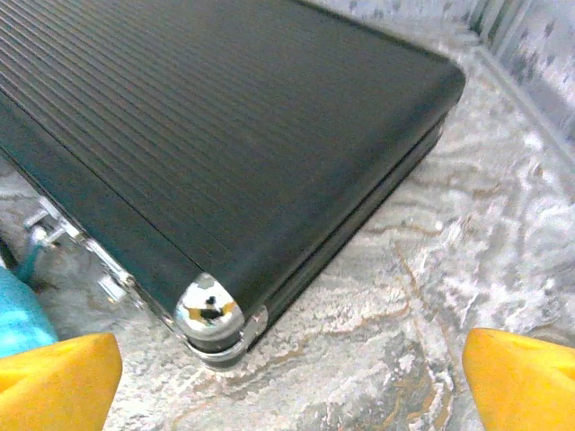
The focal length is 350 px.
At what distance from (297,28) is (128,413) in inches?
8.50

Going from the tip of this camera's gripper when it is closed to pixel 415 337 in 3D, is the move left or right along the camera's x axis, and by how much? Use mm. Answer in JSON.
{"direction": "right", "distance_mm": 59}

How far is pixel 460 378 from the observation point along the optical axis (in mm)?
155

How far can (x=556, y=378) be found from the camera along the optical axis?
0.065m

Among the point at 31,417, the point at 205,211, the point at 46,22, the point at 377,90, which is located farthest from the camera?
the point at 46,22

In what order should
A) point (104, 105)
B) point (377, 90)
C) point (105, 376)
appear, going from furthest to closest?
1. point (377, 90)
2. point (104, 105)
3. point (105, 376)

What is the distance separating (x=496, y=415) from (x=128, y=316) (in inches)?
5.87

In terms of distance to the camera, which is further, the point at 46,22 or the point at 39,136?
the point at 46,22

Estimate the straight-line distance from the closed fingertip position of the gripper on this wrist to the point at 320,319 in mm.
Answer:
78

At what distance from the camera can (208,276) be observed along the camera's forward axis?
4.28 inches

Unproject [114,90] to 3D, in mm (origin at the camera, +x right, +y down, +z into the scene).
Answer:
(-80, -58, 160)

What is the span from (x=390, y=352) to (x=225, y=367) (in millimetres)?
76

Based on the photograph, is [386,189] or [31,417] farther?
[386,189]

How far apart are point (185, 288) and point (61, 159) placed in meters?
0.076

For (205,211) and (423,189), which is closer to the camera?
(205,211)

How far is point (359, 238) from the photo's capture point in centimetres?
19.9

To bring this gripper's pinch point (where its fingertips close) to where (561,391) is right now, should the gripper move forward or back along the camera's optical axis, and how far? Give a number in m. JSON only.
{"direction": "back", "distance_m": 0.031}

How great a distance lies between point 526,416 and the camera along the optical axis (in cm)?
7.1

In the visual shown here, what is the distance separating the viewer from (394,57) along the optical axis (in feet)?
0.641

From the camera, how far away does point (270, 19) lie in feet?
0.704

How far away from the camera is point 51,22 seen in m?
0.196

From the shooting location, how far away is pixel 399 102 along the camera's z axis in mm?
170

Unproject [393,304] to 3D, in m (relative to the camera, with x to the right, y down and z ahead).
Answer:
(0.053, 0.045, 0.175)

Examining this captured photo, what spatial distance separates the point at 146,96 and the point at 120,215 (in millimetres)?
66

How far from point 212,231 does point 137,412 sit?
85 millimetres

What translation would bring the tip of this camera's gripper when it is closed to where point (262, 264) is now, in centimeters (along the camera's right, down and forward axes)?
(-1.0, -1.9, 2.2)

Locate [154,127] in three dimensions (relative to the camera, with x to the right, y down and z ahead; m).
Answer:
(-0.057, -0.037, 0.147)
